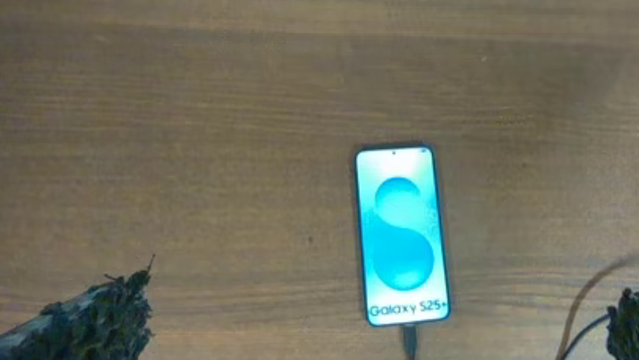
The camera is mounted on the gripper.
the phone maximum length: 0.161 m.
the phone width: 0.076 m.
